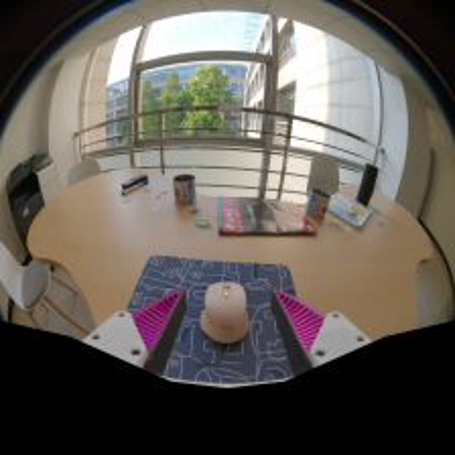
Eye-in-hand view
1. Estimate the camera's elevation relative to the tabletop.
It's 271 mm up.
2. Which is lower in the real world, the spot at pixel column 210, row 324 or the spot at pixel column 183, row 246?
The spot at pixel column 183, row 246 is lower.
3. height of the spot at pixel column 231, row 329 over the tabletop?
Its height is 32 mm.
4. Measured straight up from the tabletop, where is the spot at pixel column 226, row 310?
Its height is 51 mm.
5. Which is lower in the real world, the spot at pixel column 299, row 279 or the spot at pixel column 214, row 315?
The spot at pixel column 299, row 279 is lower.
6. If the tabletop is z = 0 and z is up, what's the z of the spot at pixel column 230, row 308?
It's 52 mm up.
